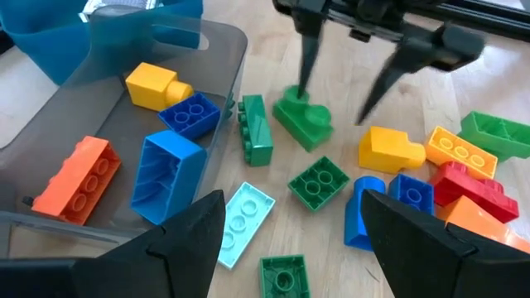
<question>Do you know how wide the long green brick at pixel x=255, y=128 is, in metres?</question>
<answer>0.027 metres</answer>
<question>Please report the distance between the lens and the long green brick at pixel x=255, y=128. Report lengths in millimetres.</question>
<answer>244 millimetres</answer>
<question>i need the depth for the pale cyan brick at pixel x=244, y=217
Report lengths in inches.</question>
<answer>8.5 inches</answer>
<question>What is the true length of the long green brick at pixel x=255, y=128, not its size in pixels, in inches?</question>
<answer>2.8 inches</answer>
